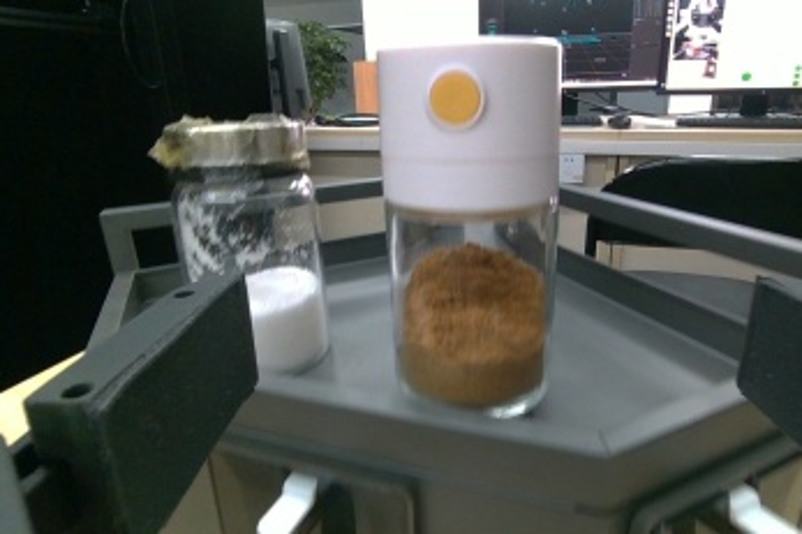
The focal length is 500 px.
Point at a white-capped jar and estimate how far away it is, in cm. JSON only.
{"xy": [470, 93], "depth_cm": 15.3}
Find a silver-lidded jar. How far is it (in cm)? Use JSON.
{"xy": [243, 209], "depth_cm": 20.7}
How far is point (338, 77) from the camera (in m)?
4.18
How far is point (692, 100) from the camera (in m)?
1.75
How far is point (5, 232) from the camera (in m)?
1.18
